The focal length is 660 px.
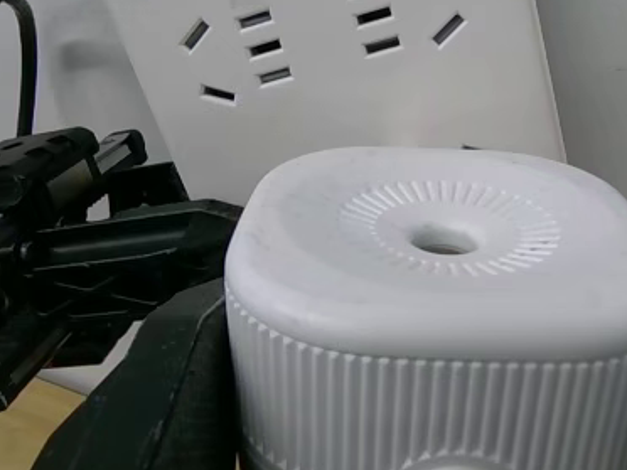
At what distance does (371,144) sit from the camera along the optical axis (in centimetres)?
14.6

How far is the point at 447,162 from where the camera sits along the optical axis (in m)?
0.11

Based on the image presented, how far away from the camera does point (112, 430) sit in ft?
0.21

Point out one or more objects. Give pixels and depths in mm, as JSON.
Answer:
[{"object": "mosquito repellent heater", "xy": [447, 236], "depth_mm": 93}]

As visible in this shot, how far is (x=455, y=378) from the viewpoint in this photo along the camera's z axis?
0.07m

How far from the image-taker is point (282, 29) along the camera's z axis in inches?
5.44

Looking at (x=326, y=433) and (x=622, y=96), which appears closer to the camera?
(x=326, y=433)

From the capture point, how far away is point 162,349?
0.245 ft

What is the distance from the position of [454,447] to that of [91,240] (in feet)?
0.37

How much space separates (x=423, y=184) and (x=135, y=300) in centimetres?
8.1

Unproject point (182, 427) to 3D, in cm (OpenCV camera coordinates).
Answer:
(-1.3, 1.9, 6.8)

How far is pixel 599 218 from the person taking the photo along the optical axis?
90 mm

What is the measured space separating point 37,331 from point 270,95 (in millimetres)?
78

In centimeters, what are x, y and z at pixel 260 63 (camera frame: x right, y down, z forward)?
(-1.1, -3.7, 14.4)

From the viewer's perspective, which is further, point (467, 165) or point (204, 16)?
point (204, 16)

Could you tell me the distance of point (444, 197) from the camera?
10.0 cm

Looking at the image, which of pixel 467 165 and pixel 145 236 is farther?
pixel 145 236
